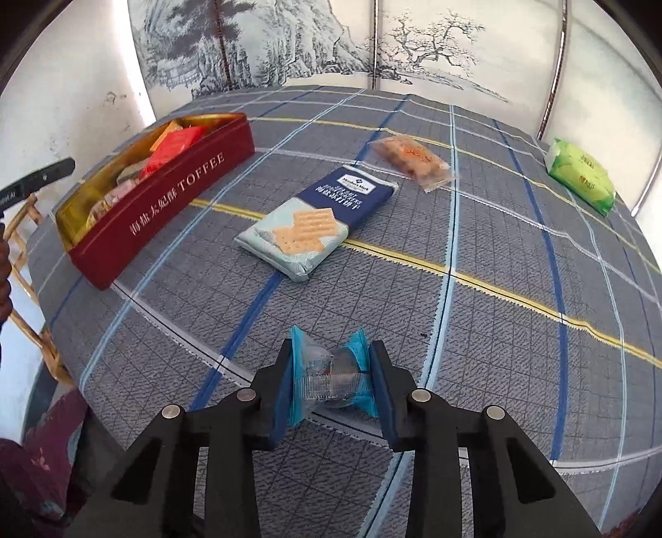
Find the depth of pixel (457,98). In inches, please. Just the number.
19.3
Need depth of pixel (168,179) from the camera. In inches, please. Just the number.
7.1
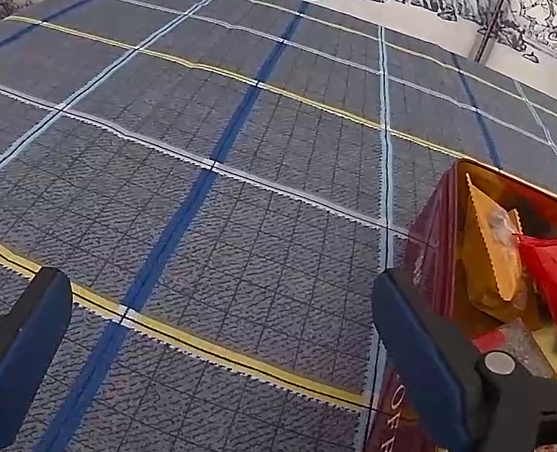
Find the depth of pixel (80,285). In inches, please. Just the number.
6.6
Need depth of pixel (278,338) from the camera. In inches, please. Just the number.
7.0
